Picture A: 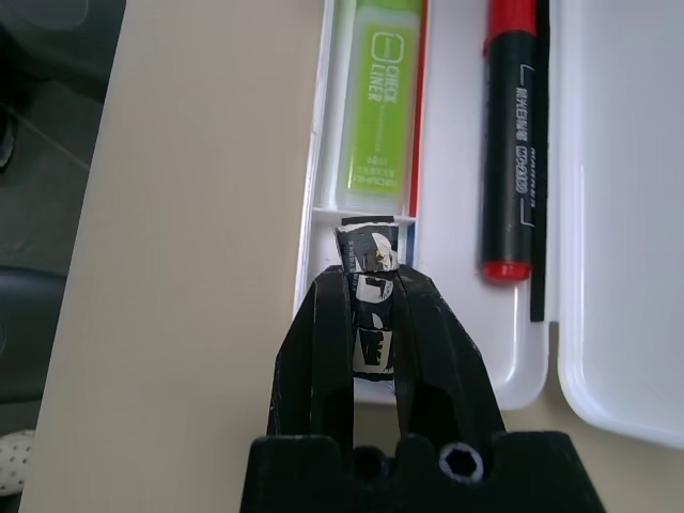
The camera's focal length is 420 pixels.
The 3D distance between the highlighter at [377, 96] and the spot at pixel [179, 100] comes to 75mm.
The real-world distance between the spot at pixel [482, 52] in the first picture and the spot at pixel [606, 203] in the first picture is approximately 77mm.
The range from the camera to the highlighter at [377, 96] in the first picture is 149mm.
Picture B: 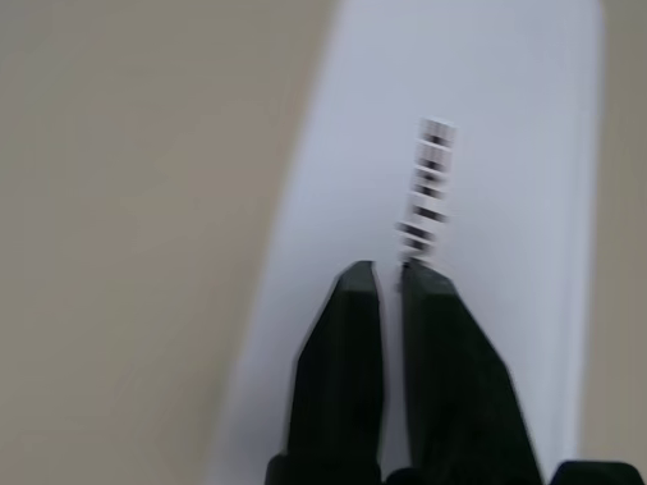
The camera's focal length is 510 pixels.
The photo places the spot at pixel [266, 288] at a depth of 157mm.
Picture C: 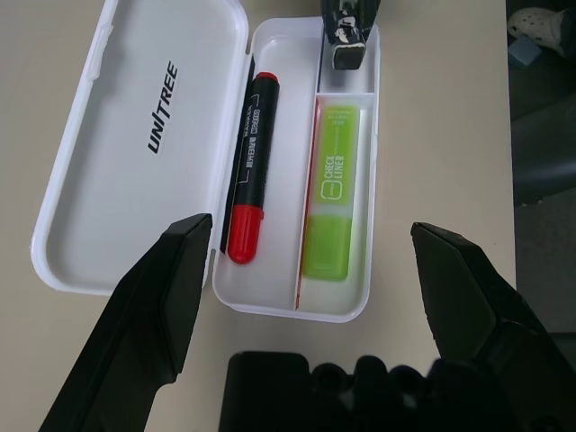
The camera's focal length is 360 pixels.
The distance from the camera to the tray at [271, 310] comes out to 192mm.
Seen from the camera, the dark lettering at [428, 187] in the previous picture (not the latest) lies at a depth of 158mm.
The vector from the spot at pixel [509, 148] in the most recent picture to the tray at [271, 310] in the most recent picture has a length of 167mm.
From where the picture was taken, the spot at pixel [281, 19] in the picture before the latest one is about 206mm away.
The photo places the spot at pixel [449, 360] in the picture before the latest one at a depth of 85mm.
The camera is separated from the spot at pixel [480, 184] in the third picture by 203mm.
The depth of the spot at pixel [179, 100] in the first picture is 158mm.
